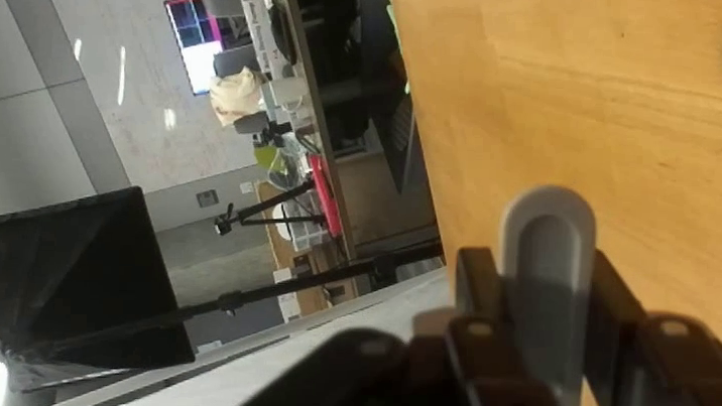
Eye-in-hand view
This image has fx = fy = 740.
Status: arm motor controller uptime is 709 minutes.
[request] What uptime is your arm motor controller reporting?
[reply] The arm motor controller reports an uptime of 709 minutes.
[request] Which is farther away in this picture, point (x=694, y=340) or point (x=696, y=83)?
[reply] point (x=696, y=83)
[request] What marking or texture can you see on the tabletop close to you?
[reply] It has faint streaks of grain running across it.
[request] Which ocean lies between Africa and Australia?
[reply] The Indian Ocean
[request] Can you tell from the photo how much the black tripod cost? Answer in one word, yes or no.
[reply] No
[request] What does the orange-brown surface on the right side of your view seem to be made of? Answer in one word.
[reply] Wood
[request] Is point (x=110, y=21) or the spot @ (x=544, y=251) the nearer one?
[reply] the spot @ (x=544, y=251)
